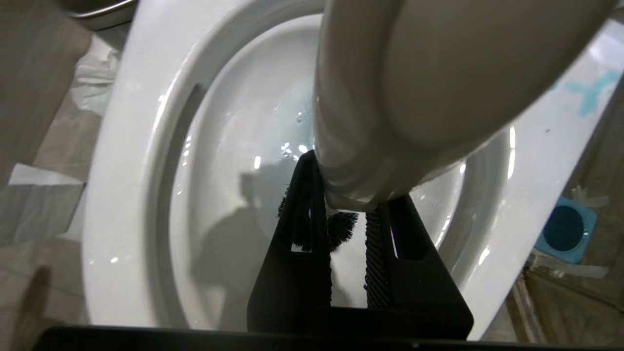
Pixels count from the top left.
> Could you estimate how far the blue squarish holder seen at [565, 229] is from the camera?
about 55.4 cm
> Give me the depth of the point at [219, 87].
about 31.6 cm
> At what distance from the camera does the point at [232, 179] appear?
about 37.2 cm
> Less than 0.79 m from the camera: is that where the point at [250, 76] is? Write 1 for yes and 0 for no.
1
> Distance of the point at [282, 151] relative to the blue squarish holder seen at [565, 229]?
about 52.1 cm
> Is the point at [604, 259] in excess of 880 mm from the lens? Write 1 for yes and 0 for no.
0
